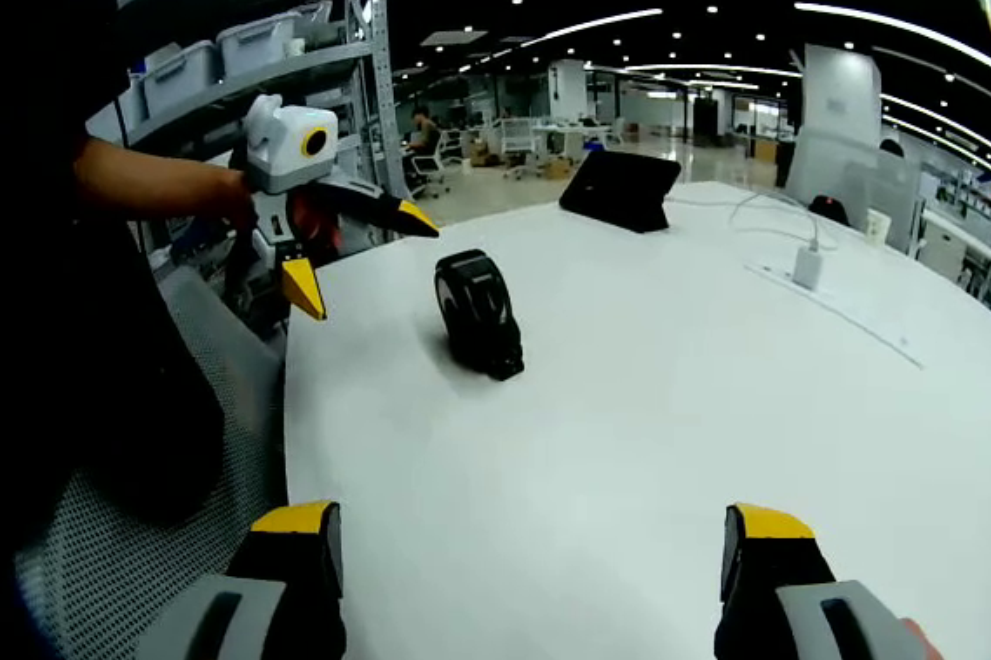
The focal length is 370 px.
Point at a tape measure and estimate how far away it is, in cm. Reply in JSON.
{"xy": [479, 312], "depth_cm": 28.4}
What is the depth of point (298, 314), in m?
0.426
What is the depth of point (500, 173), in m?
4.485
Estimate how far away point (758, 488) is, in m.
0.189
